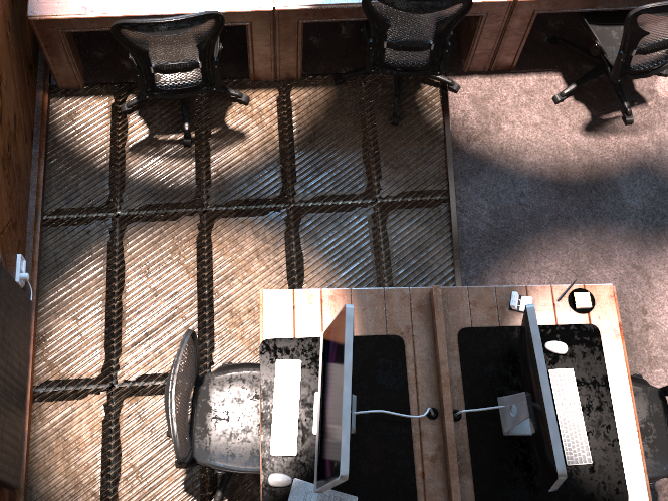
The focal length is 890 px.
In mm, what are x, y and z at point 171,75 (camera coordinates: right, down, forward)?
(-917, -985, 4973)

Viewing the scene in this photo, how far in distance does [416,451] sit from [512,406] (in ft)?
1.63

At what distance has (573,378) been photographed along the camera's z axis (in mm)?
4209

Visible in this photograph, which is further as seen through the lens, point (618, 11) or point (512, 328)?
point (618, 11)

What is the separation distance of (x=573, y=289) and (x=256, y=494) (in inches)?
75.9

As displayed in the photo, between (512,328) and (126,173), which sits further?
(126,173)

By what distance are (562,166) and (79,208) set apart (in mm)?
2926

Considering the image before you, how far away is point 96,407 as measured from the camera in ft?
15.7

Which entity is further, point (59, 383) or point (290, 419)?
point (59, 383)

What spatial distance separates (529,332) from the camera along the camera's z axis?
3.73m

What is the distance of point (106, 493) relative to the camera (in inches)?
183

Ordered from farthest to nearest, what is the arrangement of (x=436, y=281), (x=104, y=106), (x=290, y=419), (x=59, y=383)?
(x=104, y=106)
(x=436, y=281)
(x=59, y=383)
(x=290, y=419)

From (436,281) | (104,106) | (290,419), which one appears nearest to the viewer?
(290,419)

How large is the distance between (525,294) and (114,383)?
2.25 metres

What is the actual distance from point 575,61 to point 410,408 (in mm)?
2817

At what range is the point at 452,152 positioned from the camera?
216 inches

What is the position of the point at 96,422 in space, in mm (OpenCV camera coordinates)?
(-1272, 921, 4771)

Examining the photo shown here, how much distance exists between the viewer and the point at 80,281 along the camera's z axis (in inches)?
199

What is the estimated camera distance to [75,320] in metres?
4.98

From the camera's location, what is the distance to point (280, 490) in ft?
13.0

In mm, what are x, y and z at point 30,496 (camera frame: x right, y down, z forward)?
(-1575, 1277, 4617)

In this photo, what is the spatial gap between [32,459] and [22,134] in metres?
1.82

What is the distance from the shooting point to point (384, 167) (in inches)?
214
